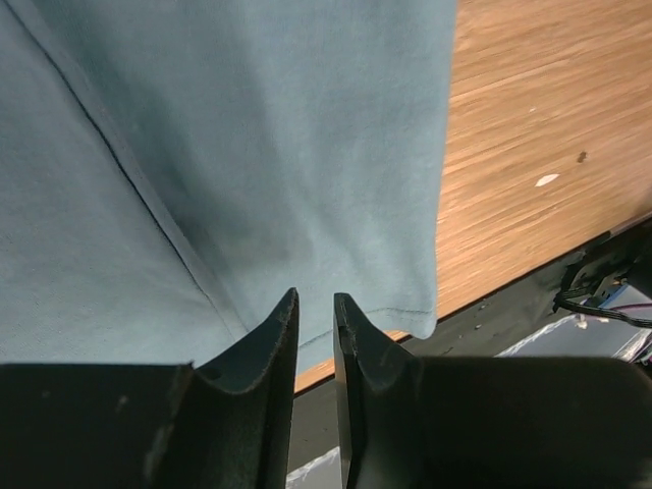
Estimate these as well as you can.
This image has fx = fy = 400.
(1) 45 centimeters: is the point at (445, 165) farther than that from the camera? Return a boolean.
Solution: False
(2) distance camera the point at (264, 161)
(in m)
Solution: 0.137 meters, roughly.
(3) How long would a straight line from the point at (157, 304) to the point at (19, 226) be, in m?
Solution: I get 0.055 meters.
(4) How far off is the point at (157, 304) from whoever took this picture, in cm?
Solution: 15.4 centimeters from the camera.
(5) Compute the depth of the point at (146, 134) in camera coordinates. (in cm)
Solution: Roughly 11.4 centimeters from the viewpoint.
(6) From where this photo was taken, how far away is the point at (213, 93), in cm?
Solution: That's 11.4 centimeters.
